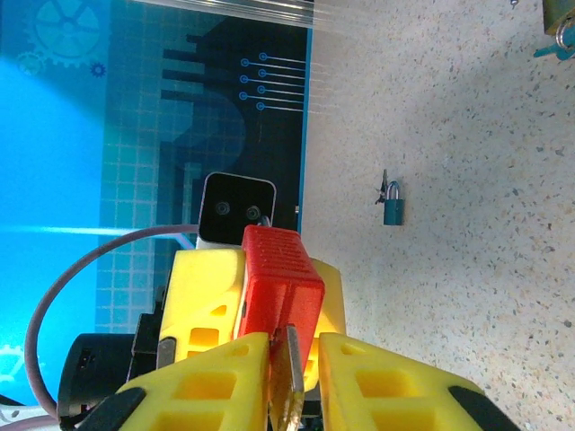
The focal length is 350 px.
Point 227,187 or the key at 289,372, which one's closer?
The key at 289,372.
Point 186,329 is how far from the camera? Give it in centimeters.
11.9 cm.
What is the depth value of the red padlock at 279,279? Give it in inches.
3.6 in.
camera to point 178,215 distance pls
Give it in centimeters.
74.1 cm.
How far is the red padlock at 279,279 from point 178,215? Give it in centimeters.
69.0 cm.
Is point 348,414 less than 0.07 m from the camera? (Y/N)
Y.
